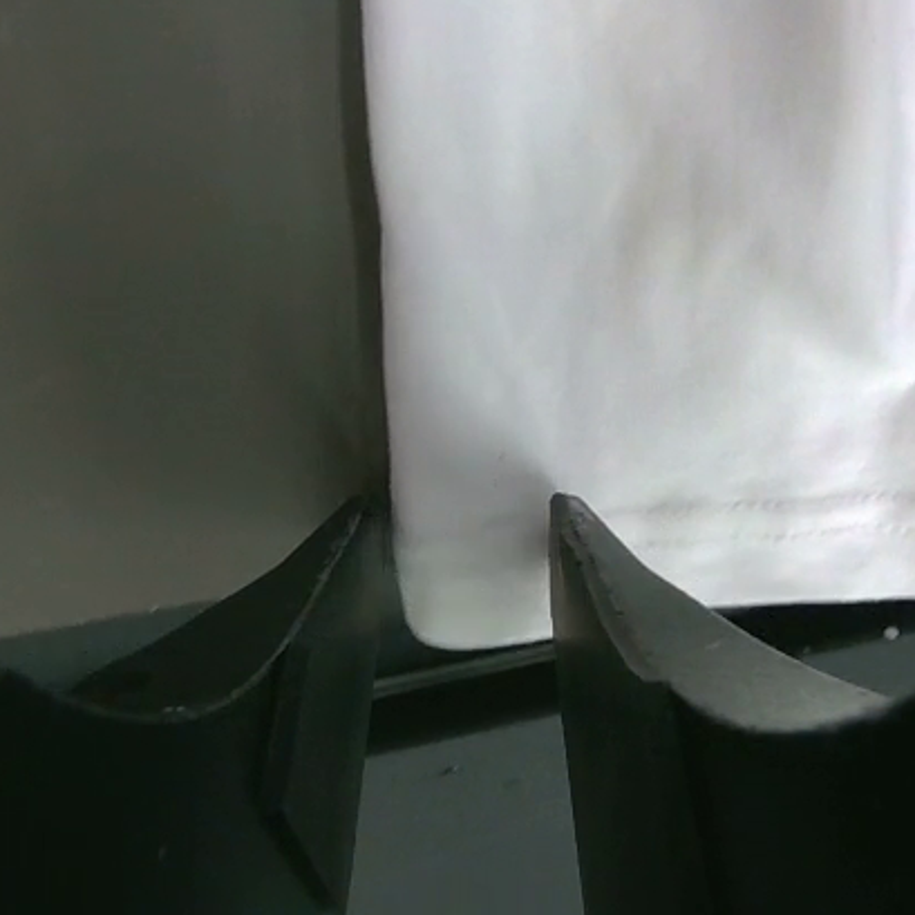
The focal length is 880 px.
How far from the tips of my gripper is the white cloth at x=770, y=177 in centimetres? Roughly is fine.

7 cm.

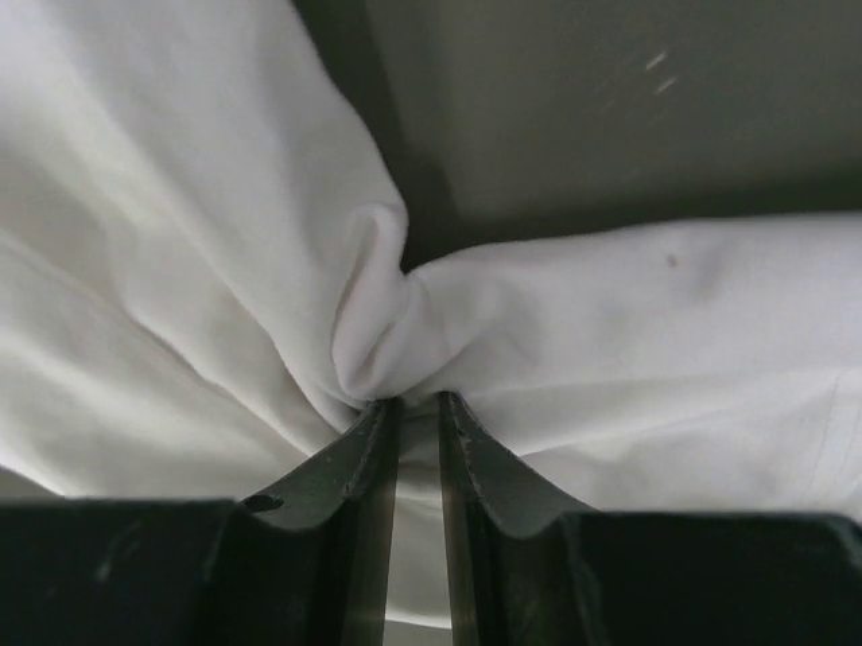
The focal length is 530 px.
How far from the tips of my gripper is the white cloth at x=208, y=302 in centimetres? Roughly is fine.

6 cm.

